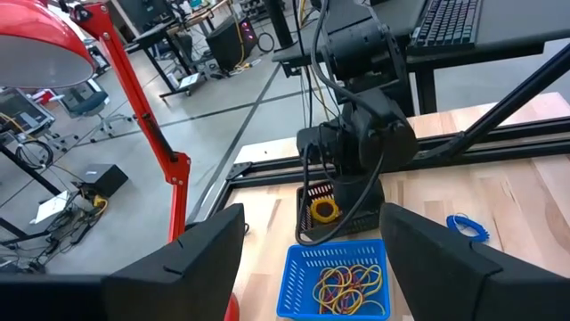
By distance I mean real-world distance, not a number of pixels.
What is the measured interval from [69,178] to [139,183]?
117.9cm

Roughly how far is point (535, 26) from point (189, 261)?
90.6 centimetres

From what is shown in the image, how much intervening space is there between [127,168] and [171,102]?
1702 mm

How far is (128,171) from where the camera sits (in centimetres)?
324.9

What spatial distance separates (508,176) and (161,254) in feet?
1.90

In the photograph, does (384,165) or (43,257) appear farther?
(43,257)

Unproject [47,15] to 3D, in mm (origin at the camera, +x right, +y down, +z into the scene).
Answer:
(-241, -148, 287)

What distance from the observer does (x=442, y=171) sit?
21.35 inches

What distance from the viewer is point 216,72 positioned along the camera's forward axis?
4.73m

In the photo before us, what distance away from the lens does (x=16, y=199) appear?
350.8 cm

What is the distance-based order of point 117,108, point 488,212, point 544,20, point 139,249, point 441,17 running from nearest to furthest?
point 488,212, point 544,20, point 441,17, point 139,249, point 117,108

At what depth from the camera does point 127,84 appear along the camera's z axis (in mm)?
389

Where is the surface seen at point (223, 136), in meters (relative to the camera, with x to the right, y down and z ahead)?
(-0.669, -0.278, 3.034)

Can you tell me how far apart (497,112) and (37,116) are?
17.214 feet

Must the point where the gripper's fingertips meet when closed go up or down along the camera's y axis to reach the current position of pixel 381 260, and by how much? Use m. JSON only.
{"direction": "down", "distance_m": 0.118}

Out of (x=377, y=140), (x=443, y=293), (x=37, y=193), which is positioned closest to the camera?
(x=443, y=293)

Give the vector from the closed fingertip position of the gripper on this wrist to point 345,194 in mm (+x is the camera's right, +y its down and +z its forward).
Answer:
(64, 22, 264)

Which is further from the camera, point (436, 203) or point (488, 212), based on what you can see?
point (436, 203)

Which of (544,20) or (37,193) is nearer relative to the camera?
(544,20)

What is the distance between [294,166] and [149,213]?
2161 millimetres

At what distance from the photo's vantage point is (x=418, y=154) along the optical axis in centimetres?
57.0

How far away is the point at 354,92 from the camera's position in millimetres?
327

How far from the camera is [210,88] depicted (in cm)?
447.1

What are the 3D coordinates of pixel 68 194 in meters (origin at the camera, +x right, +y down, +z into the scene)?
(-2.271, 0.325, 2.950)

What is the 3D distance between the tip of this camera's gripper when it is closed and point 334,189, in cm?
28.3

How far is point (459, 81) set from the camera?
217.6cm

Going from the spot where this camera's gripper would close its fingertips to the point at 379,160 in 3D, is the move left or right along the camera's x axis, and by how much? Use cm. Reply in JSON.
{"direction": "right", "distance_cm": 8.9}
